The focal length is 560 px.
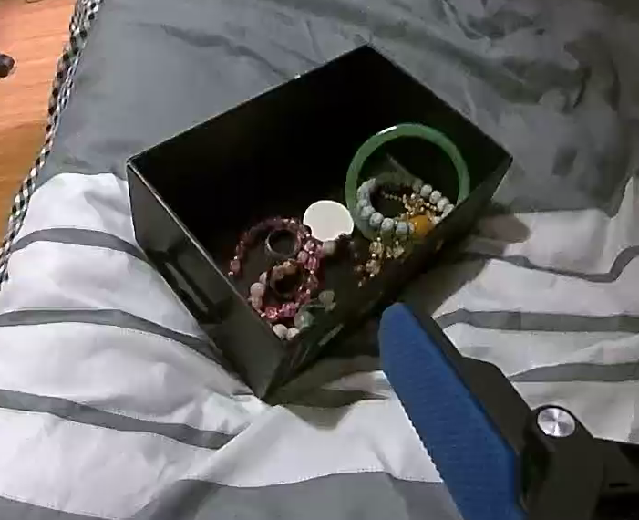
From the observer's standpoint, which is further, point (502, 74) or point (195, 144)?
point (502, 74)

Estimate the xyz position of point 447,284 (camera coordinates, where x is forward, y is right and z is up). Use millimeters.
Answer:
(299, 69, -14)

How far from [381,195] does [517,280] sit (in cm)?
10.4

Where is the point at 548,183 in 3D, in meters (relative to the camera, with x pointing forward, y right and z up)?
(0.351, 0.154, 0.042)

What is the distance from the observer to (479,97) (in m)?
0.392

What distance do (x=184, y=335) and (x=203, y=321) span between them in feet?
0.042

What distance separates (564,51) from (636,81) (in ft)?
0.215

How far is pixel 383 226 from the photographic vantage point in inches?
12.07

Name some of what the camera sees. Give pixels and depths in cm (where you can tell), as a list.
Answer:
- black open box (192, 268): 24.4 cm
- green bangle (407, 150)
- white round disc (329, 223): 32.7 cm
- pale bead bracelet (375, 209)

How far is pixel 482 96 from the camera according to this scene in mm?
393

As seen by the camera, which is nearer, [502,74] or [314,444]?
[314,444]

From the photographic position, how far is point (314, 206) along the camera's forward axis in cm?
33.2

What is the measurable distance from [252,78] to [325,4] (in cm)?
9.6

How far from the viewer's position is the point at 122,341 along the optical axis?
256 mm

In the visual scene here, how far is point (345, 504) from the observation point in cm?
21.7

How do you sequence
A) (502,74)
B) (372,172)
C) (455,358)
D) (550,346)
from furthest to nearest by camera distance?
(502,74) > (372,172) > (550,346) > (455,358)

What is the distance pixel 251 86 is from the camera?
36.7 centimetres

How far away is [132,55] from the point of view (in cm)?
36.5
